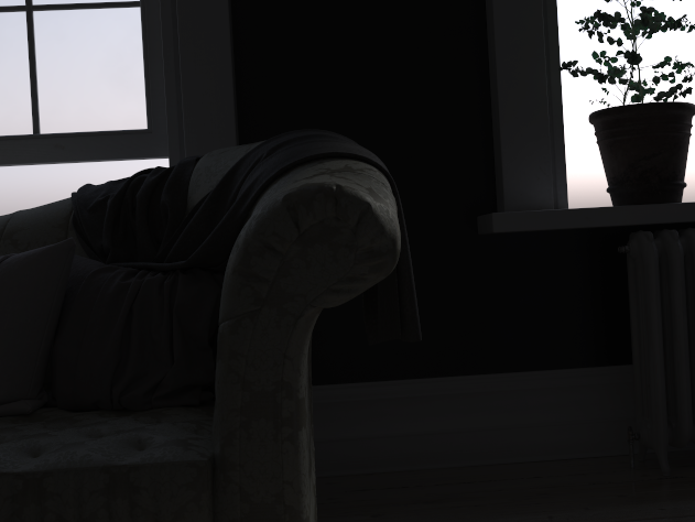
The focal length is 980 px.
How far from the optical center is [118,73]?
3511 millimetres

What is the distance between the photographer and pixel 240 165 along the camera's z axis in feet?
8.41

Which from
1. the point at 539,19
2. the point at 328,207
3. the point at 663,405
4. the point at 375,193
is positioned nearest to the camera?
the point at 328,207

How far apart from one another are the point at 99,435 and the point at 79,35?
1845mm

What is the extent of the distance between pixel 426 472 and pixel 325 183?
1863 millimetres

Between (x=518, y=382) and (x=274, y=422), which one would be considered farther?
(x=518, y=382)

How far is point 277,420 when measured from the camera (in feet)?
6.20

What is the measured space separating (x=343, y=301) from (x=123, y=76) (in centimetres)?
193

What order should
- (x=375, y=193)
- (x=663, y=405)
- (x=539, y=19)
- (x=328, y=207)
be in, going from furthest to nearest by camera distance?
(x=539, y=19) > (x=663, y=405) > (x=375, y=193) > (x=328, y=207)

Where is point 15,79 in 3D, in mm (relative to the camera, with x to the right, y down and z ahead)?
(-1173, -642, 3497)

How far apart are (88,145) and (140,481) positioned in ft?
6.12

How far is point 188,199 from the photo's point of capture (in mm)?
2728

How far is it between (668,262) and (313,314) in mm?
1837

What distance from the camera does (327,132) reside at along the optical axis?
2575 millimetres

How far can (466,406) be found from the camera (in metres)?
3.57

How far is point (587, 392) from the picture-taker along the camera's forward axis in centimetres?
359

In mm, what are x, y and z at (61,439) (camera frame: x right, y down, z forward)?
(-594, 372, 2052)

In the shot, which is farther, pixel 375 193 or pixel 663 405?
pixel 663 405

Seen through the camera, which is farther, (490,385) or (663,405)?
(490,385)

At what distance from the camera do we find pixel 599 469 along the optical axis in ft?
11.1

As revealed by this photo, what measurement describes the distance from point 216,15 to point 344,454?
5.31 feet

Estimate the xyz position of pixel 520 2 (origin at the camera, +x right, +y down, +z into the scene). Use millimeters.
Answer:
(616, -920, 3456)

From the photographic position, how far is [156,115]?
11.4ft
